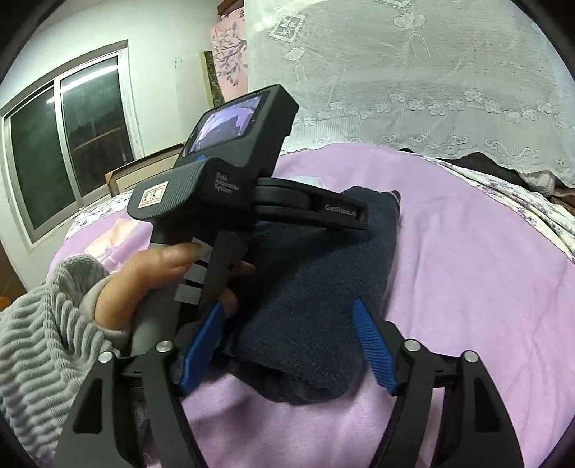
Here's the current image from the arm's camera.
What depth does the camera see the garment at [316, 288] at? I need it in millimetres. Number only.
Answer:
130
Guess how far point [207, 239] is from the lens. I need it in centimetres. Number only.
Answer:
11.4
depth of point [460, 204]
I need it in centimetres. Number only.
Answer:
28.3
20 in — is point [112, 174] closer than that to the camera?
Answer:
No.
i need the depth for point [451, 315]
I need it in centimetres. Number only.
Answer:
14.0
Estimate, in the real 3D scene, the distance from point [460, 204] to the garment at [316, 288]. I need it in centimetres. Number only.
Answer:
32.1
